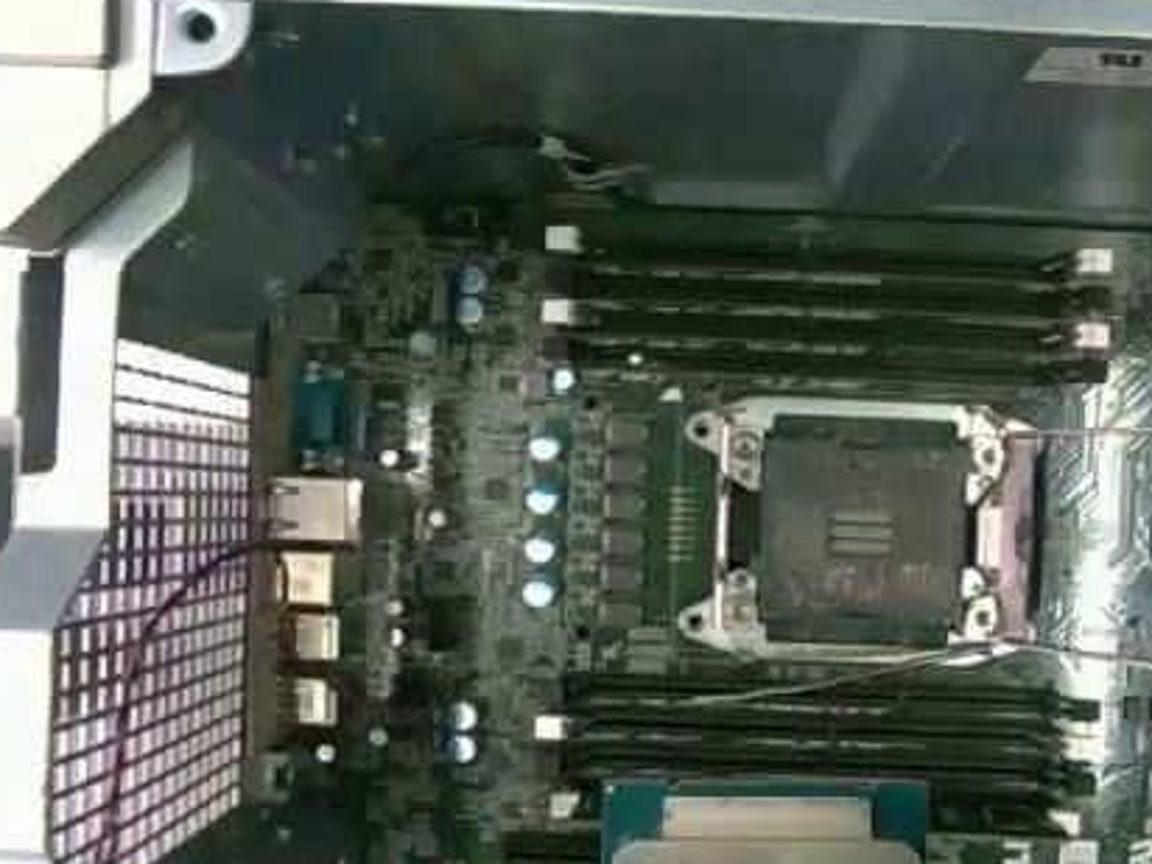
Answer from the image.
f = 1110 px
Prompt: Width across the cpu socket at (873, 521), please. Reply in plain English.
Response: Looks like 90mm.

